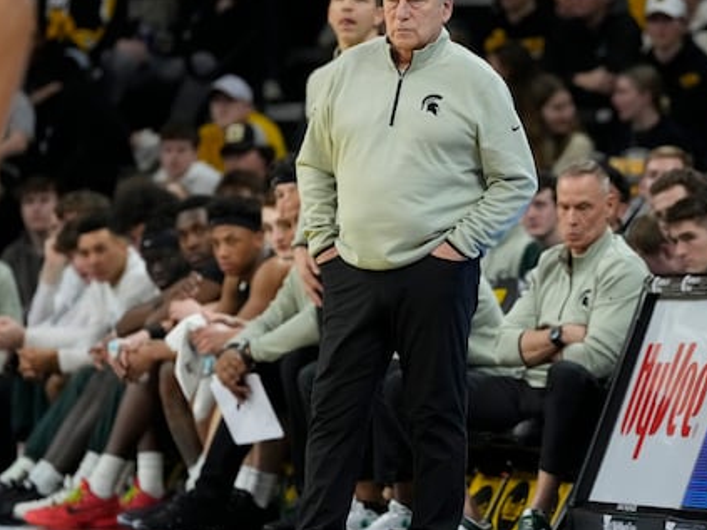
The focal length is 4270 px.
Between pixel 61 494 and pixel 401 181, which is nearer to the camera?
pixel 401 181

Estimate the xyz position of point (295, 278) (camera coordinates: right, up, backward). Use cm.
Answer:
(-28, -6, -2055)

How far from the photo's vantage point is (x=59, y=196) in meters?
32.0

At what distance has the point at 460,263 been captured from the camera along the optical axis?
599 inches

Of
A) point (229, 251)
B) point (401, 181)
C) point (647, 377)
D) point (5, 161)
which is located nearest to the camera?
point (401, 181)

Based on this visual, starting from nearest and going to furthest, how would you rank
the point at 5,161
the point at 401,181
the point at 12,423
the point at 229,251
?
the point at 401,181
the point at 229,251
the point at 12,423
the point at 5,161

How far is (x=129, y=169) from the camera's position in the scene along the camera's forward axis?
106 feet

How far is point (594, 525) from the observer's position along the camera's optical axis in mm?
17613

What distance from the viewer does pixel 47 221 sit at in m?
29.7

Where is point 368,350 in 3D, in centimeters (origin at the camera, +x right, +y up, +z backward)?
(5, -31, -1532)

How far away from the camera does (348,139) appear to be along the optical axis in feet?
50.5

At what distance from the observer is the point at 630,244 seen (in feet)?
69.8

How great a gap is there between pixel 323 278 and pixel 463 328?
0.62 m

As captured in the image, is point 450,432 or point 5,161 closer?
point 450,432

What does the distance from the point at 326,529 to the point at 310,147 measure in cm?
147

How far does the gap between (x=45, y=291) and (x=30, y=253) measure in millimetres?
3094

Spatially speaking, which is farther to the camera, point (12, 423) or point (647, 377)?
point (12, 423)

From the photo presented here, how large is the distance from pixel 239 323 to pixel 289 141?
13689mm

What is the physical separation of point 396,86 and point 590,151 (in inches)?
450

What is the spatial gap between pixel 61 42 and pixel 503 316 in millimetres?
16255

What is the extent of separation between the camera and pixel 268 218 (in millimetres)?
21226

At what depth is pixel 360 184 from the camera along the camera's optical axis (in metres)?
15.3

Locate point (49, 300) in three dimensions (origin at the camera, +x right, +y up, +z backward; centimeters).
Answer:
(-190, -22, -2670)
